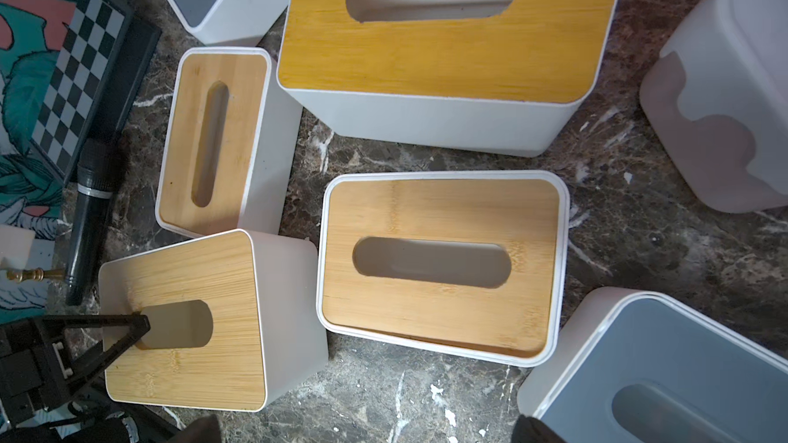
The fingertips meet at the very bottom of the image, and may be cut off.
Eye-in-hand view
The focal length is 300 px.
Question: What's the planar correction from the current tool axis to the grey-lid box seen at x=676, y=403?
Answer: Right 18.3 cm; down 5.8 cm

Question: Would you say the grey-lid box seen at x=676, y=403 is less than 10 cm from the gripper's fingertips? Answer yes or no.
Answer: No

